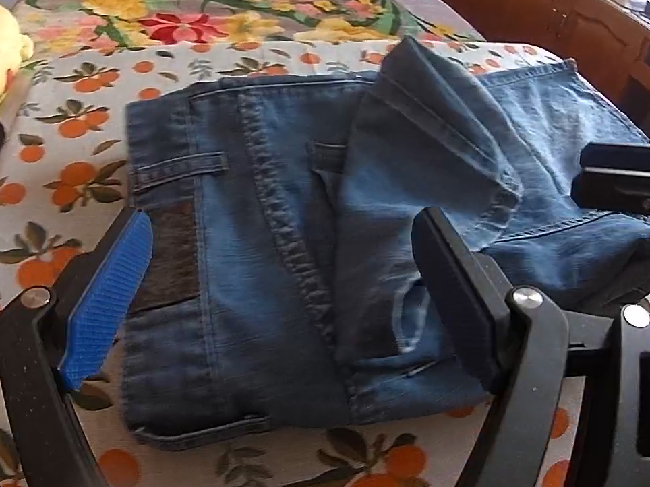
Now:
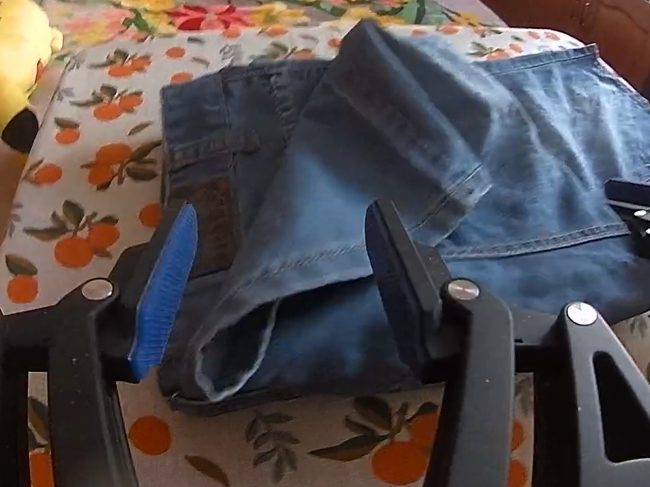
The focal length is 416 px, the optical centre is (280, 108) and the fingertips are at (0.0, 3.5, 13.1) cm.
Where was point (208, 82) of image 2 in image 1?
[174, 100]
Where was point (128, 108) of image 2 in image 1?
[94, 125]
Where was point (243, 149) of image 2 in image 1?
[210, 170]
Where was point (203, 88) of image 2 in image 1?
[169, 106]
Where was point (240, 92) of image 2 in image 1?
[207, 111]
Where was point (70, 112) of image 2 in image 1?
[35, 128]
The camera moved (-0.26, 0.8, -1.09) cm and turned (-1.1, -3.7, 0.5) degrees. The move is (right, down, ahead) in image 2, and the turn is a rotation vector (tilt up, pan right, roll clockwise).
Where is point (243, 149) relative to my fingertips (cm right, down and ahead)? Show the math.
Same point in image 1: (210, 170)
Lens distortion: too large to triangulate
Estimated depth ≈ 24.1 cm
Right of the camera = (x - centre x) * depth / focal length = (243 - 280) * 24.1 / 416 = -2.1 cm
Down from the camera = (y - centre y) * depth / focal length = (149 - 108) * 24.1 / 416 = 2.4 cm
Offset = (right, down, depth) - fingertips = (-2.1, 2.4, 24.1) - (0.0, 3.5, 13.1) = (-2.1, -1.1, 11.0) cm
Between the fingers? no
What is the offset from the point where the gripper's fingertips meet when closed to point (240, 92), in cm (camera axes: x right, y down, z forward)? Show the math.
Same point in image 1: (207, 111)
Lens distortion: small
With the camera's turn undone = (207, 111) rotated by (1.1, 3.7, -0.5) degrees = (234, 104)
Disparity in y = 104 - 92 = 12 px
Pixels from centre = 104 - 108 = -4 px
Depth = (focal length * move down - pixels from centre * move ahead) / disparity = (416 * 0.8 - (-4) * (-1.09)) / 12 = (332.8 - 4.36) / 12 = 328.44 / 12 = 27.4 cm
Right of the camera = (x - centre x) * depth / focal length = (240 - 280) * 27.4 / 416 = -2.6 cm
Down from the camera = (y - centre y) * depth / focal length = (92 - 108) * 27.4 / 416 = -1.1 cm
Offset = (right, down, depth) - fingertips = (-2.6, -1.1, 27.4) - (0.0, 3.5, 13.1) = (-2.6, -4.6, 14.3) cm
Between the fingers? no
